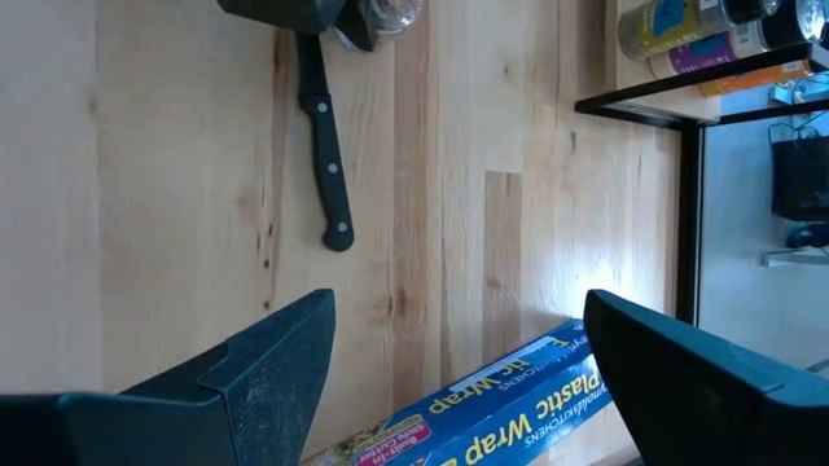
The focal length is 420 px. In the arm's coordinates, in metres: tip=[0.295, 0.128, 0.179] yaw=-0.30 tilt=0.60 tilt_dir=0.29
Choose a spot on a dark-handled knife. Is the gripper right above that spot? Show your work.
Dark-handled knife: at (315, 97)
Where the gripper would land: (293, 251)
Offset right in the picture ≈ 0.013 m
Offset up in the picture ≈ 0.100 m
Picture right, in the arm's axes = (cos(yaw), sin(yaw)) = (cos(-0.30), sin(-0.30)) = (0.955, -0.296)
Picture up, in the arm's axes = (-sin(yaw), cos(yaw)) = (0.296, 0.955)
Move = offset right × picture right + offset up × picture up = 0.013 × (0.955, -0.296) + 0.100 × (0.296, 0.955) = (0.042, 0.092) m
Target = tip + move = (0.295, 0.128) + (0.042, 0.092) = (0.337, 0.220) m
Length of the move = √(0.042² + 0.092²) = 0.101 m
Lined up (within 0.02 m)? 0.101 ≥ 0.02, so no
